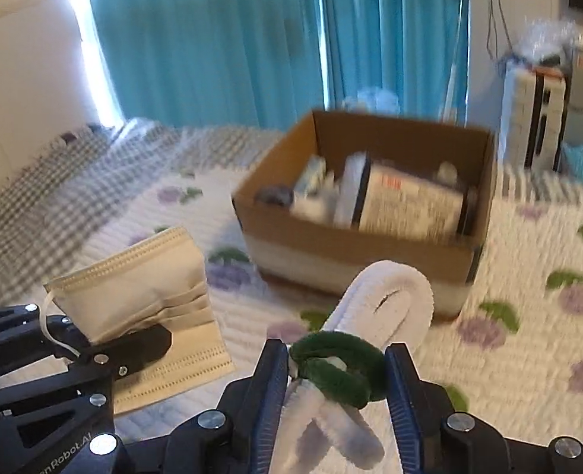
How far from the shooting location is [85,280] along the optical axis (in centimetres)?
14.4

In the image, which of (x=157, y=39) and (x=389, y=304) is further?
(x=157, y=39)

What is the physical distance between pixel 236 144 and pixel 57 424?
1.941 ft

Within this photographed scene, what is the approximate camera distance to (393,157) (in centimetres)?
41.7

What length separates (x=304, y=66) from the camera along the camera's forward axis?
6.497 feet

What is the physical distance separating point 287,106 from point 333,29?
2.035 feet

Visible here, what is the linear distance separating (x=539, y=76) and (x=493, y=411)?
1.60 meters

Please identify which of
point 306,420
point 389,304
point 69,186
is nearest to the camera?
point 306,420

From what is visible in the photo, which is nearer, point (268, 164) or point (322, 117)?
point (268, 164)

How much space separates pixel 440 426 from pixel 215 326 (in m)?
0.14

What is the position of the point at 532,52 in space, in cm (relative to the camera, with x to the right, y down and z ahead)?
(107.3, -87.9, 126.0)

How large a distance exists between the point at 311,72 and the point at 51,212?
6.252 feet

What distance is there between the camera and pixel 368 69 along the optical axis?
2.08 m

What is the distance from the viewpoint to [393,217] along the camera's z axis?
300 millimetres

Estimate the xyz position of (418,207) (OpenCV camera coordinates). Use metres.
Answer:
(0.110, -0.027, 0.305)

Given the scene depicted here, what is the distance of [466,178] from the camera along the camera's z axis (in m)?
0.39

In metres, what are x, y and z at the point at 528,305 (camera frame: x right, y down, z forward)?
(0.230, 0.066, 0.301)

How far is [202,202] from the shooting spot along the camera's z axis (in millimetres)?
514

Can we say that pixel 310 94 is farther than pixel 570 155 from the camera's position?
Yes

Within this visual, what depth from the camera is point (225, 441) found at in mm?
70

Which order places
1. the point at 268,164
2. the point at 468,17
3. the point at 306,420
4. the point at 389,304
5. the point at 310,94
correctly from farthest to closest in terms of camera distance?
the point at 310,94
the point at 468,17
the point at 268,164
the point at 389,304
the point at 306,420

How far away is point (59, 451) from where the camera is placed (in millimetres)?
89

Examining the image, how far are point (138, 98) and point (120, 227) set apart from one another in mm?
866
